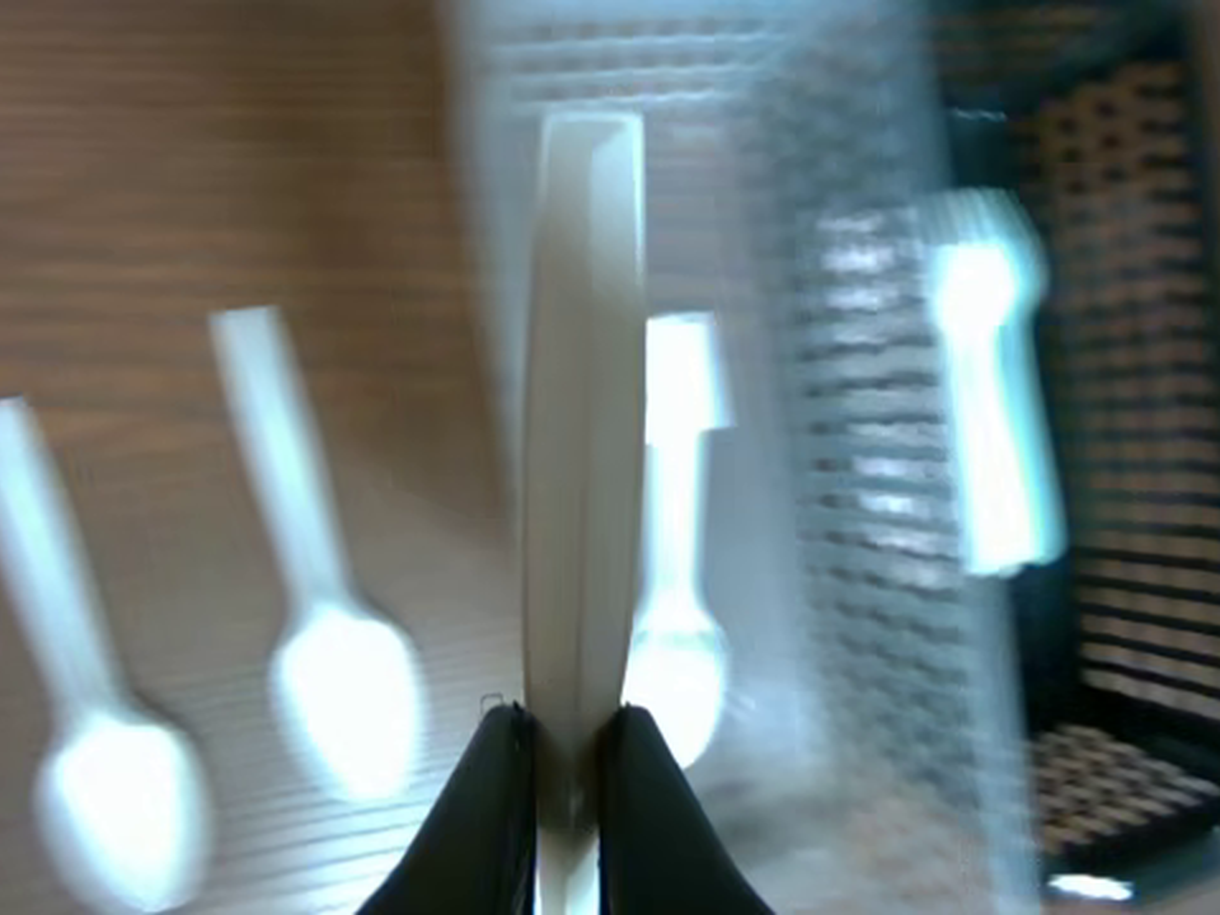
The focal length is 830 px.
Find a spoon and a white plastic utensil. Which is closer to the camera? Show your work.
Spoon: at (344, 677), depth ≈ 28.5 cm
White plastic utensil: at (989, 268), depth ≈ 33.0 cm
Depths: 28.5 < 33.0
Closer: spoon
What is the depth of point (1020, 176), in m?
0.332
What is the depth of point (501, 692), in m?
0.301
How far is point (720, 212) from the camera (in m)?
0.320
